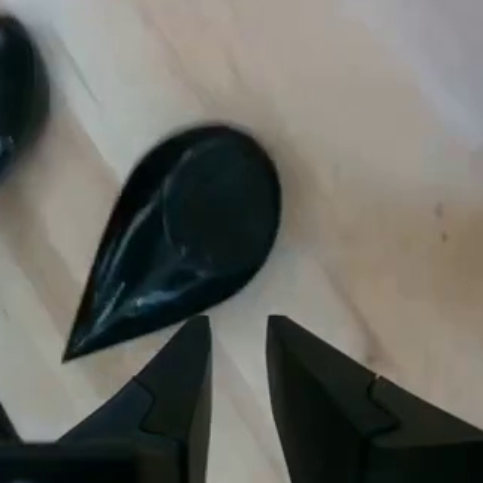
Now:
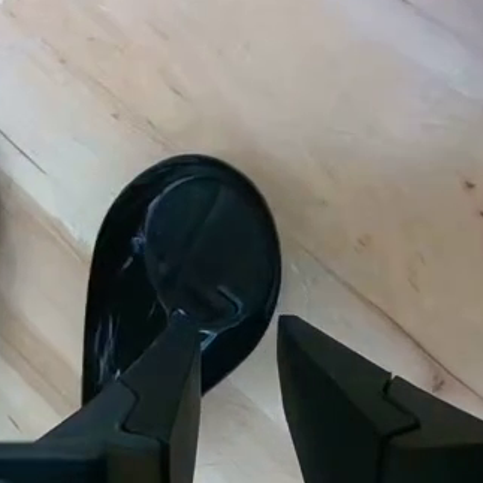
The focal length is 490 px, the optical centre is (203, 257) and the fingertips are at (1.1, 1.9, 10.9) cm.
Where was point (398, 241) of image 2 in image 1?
[372, 240]
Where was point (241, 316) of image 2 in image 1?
[232, 269]
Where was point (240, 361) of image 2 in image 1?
[218, 301]
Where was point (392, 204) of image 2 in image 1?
[376, 210]
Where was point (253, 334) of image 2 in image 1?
[237, 282]
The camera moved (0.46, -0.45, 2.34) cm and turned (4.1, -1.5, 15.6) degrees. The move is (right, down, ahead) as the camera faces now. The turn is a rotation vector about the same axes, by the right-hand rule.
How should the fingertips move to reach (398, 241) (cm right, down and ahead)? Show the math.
Same point in image 1: (372, 240)
Lens distortion: small, but the point shifts too little to triangulate reliably
Depth ≈ 10.1 cm
Right of the camera = (x − centre x) × depth / focal length = (398 − 203) × 10.1 / 490 = 4.0 cm
Down from the camera = (y − centre y) × depth / focal length = (241 − 257) × 10.1 / 490 = -0.3 cm
Offset = (right, down, depth) − fingertips = (4.0, -0.3, 10.1) − (1.1, 1.9, 10.9) = (2.9, -2.2, -0.8) cm
Is that point where the fingertips would close? no
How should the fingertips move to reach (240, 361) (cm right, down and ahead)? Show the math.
Same point in image 1: (218, 301)
Lens distortion: small
Corrected for the turn = (218, 301) rotated by (-4.1, 1.5, -15.6) degrees = (247, 329)
Shift in y = 329 − 361 = -32 px
Pixels from centre = 329 − 257 = 72 px
Depth = (focal length × move down − pixels from centre × move ahead) / shift = (490 × (-0.45) − 72 × 2.34) / (-32) = (-220.5 − 168.48) / (-32) = -388.98 / (-32) = 12.2 cm
Right of the camera = (x − centre x) × depth / focal length = (240 − 203) × 12.2 / 490 = 0.9 cm
Down from the camera = (y − centre y) × depth / focal length = (361 − 257) × 12.2 / 490 = 2.6 cm
Offset = (right, down, depth) − fingertips = (0.9, 2.6, 12.2) − (1.1, 1.9, 10.9) = (-0.2, 0.7, 1.3) cm
Is that point where the fingertips would close? maybe
